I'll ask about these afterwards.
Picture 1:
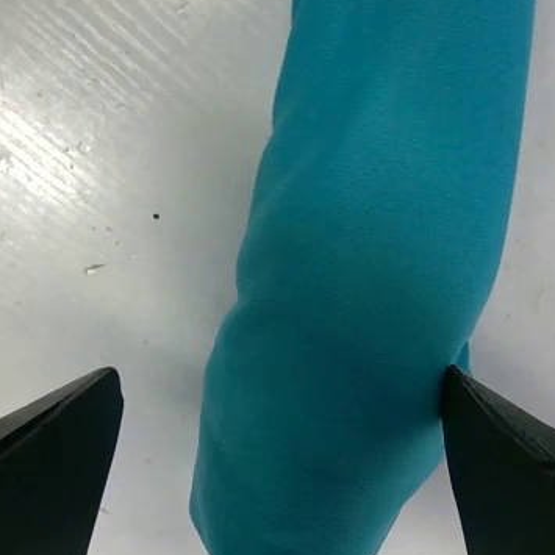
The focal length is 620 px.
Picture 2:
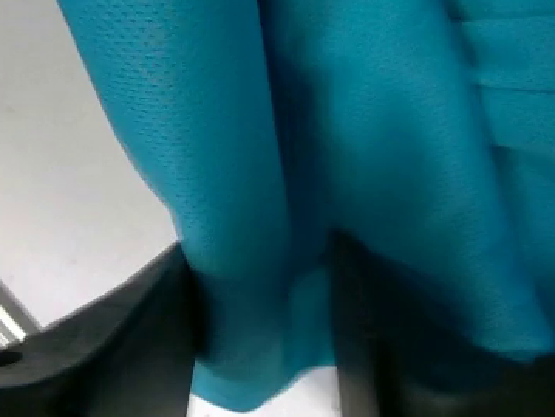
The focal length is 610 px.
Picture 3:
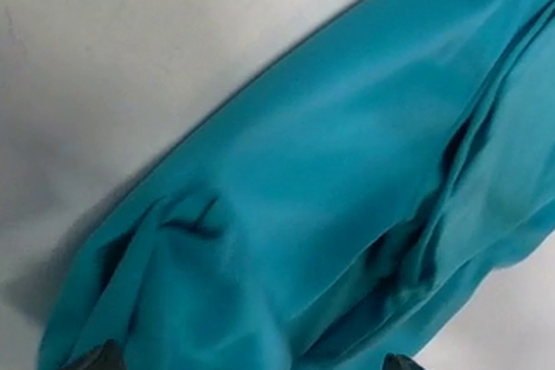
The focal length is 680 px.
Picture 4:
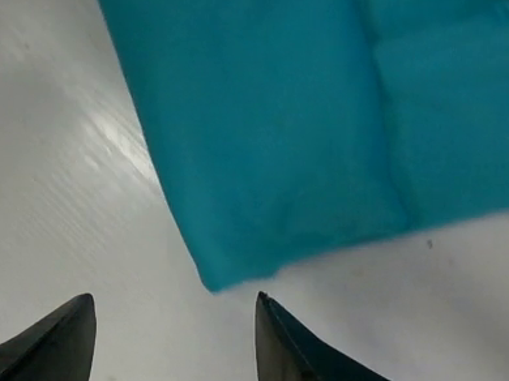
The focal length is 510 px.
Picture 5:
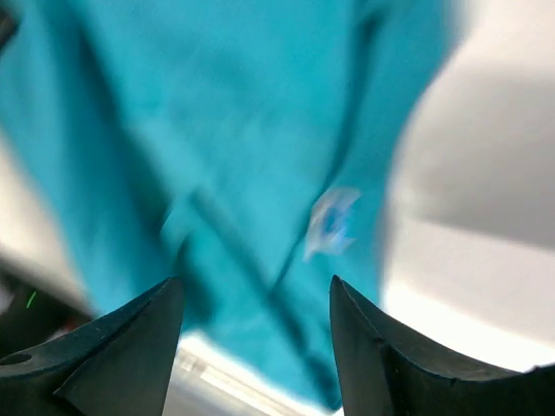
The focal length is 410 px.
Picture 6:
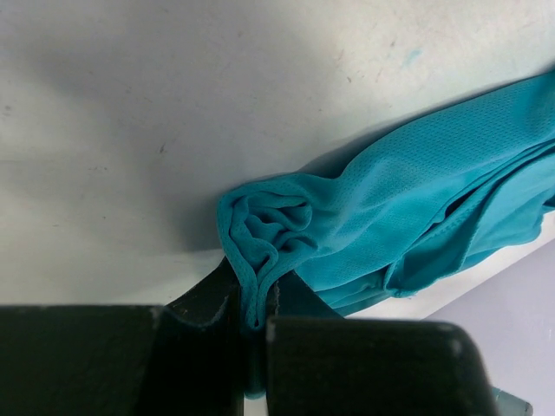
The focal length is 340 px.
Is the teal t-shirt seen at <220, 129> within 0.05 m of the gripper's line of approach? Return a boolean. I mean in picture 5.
true
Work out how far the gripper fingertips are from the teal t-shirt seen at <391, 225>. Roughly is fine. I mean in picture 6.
roughly 0.07 m
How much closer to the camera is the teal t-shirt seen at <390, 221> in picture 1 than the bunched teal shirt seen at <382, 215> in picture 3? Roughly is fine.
0.13 m
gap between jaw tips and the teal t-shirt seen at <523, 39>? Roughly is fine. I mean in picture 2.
roughly 0.08 m
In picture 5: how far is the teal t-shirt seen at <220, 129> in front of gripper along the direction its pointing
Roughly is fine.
roughly 0.07 m
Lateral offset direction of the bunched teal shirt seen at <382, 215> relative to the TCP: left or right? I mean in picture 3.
right
